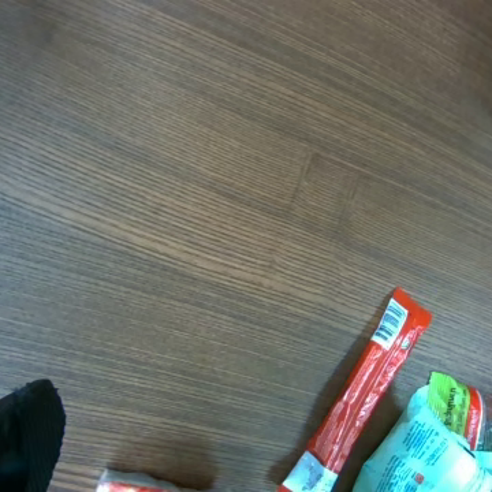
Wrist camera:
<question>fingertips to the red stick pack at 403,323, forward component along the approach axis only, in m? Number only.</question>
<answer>0.18</answer>
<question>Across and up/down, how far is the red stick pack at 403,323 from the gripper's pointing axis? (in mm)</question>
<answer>82 right and 109 down</answer>
